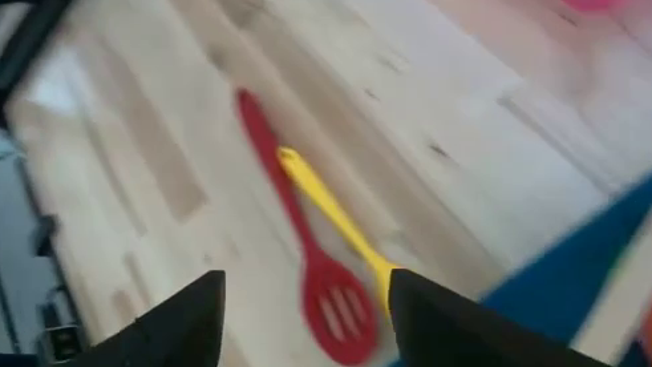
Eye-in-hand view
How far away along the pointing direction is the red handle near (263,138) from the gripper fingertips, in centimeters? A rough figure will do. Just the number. 30
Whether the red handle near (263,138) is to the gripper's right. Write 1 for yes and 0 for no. 0
